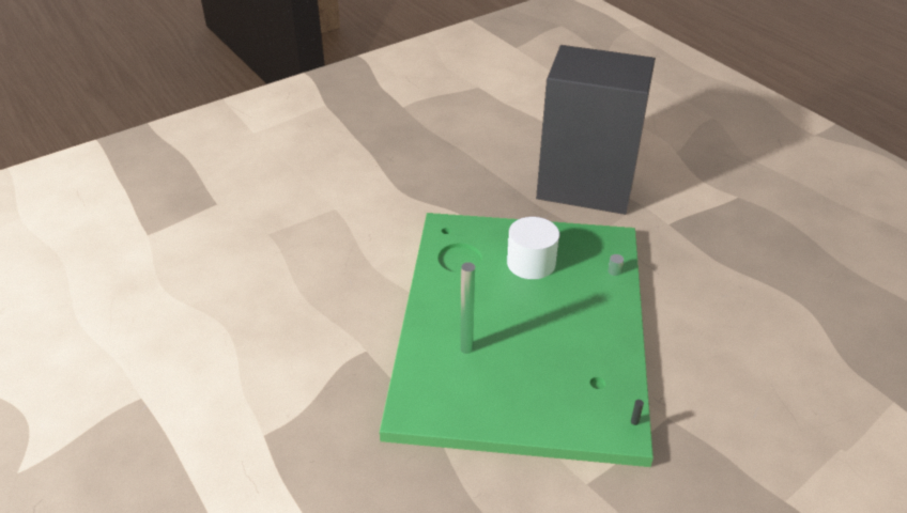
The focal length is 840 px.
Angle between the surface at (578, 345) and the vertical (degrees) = 90
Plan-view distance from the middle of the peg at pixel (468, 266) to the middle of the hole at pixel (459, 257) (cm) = 7.8
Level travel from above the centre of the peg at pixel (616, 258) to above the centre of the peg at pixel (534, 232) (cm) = 5.2
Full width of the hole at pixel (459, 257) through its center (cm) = 2.8
